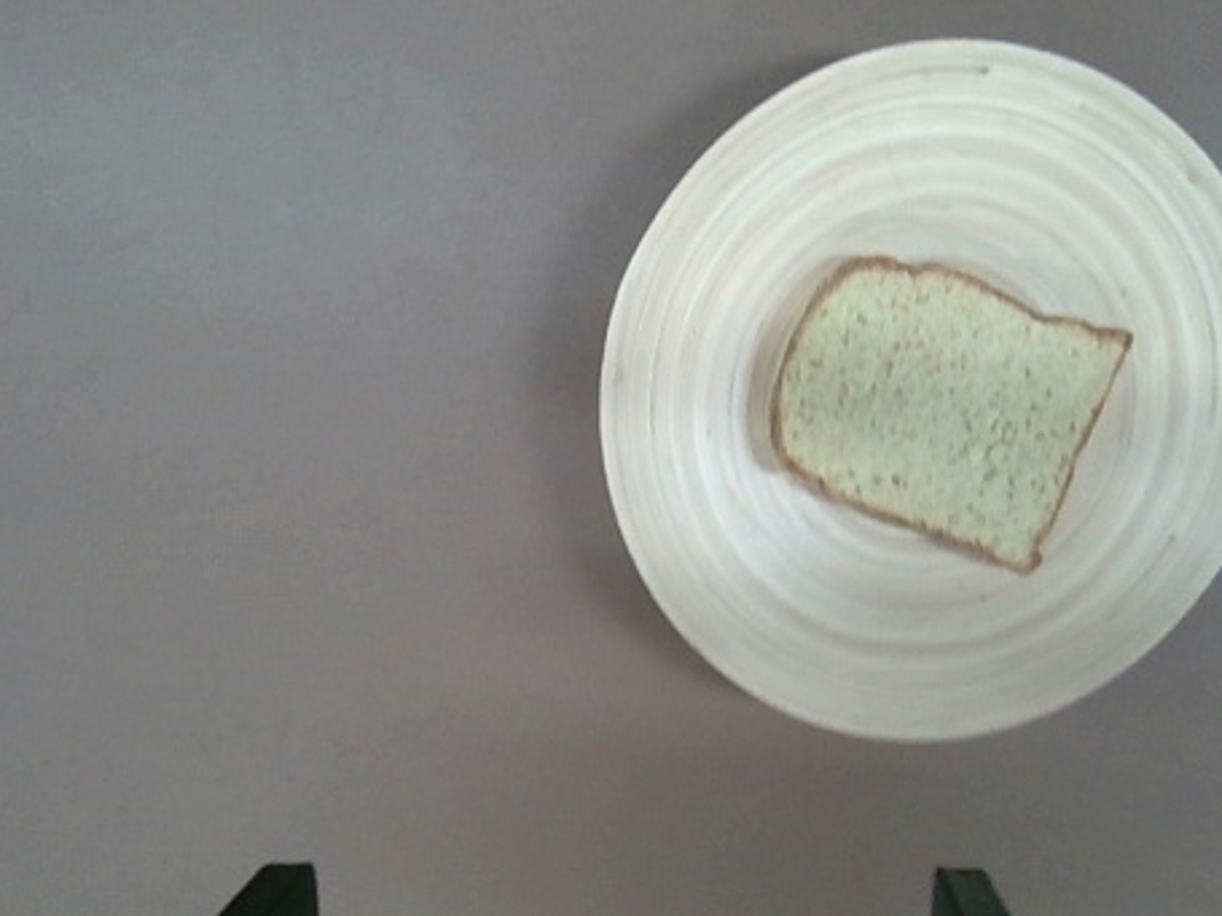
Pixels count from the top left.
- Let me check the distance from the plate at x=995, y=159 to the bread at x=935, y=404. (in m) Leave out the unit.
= 0.107
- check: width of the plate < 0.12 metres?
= no
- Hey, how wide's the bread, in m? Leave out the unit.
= 0.142
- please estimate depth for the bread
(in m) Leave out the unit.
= 0.461
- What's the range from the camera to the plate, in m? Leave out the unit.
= 0.445
